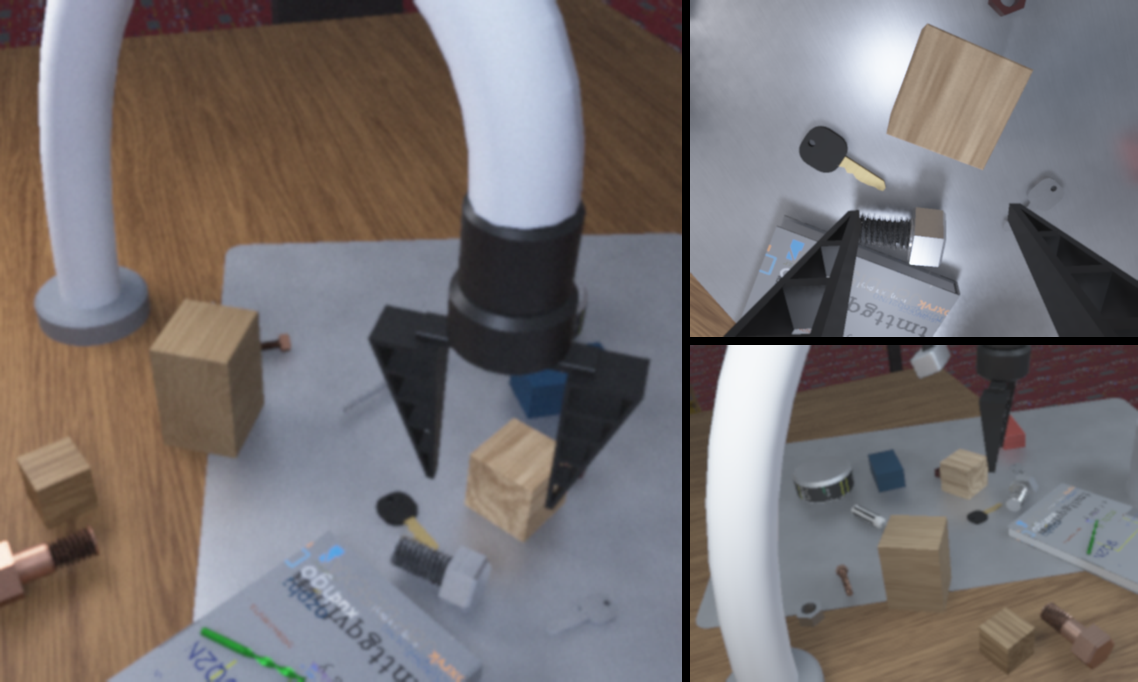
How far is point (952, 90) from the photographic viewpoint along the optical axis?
0.420 feet

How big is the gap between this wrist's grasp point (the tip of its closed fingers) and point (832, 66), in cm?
9.5

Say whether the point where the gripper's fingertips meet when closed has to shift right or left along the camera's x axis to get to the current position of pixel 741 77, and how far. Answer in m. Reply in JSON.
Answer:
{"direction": "left", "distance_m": 0.100}

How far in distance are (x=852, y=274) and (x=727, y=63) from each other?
0.424ft

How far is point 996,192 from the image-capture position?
0.643 ft

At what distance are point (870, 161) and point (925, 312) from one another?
0.108 m

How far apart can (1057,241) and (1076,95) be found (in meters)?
0.100

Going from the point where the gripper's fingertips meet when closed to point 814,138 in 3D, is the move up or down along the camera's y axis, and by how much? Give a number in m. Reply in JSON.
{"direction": "up", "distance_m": 0.037}

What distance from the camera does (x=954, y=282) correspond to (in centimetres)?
21.9

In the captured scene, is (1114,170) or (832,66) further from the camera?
(1114,170)

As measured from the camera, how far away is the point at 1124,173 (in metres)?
0.194

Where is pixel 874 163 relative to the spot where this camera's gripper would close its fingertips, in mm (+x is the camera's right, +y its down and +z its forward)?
(-32, -23, 50)

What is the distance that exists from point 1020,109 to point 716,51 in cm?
16.4

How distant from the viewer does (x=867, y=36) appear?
162mm

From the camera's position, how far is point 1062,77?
0.172 metres

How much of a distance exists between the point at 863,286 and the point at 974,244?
0.251ft

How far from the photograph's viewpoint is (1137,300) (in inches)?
3.37

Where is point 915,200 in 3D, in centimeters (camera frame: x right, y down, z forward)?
(0.1, 2.0, 19.6)

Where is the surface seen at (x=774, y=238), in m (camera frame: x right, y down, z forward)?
(-0.082, 0.041, 0.187)

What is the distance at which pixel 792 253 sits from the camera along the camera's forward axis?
0.191 meters

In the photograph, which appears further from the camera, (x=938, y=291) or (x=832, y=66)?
(x=938, y=291)

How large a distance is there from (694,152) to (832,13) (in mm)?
111

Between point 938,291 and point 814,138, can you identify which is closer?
point 814,138

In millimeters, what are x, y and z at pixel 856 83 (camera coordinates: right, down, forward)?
(-31, -45, 170)

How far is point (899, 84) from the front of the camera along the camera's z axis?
0.171m
